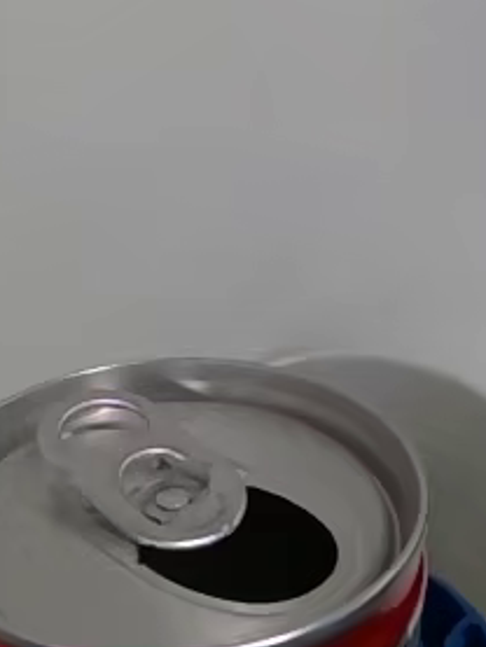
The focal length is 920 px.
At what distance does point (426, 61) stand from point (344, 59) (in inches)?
3.08

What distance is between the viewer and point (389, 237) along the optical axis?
61.0cm

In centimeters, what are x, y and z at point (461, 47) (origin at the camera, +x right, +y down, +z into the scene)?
(13.7, -17.3, 57.5)

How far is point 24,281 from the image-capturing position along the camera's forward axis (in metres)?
0.410

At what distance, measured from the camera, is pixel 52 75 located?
37.8 centimetres

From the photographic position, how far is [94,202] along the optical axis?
1.380ft

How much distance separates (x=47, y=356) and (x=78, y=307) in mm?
28

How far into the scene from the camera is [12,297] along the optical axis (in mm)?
410

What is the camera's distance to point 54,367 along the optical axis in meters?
0.447

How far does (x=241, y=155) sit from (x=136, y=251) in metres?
0.078

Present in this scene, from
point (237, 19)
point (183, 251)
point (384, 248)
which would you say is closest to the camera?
point (237, 19)

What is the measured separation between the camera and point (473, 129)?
62.3 centimetres

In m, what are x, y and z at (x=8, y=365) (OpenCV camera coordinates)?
(-0.110, 0.020, 0.425)

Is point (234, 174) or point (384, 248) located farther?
point (384, 248)

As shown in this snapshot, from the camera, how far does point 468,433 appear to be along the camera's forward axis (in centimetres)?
54.6

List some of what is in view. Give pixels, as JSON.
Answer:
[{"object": "can", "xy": [178, 622]}]

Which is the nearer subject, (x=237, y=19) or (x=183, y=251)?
(x=237, y=19)

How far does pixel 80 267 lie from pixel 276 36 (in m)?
0.154
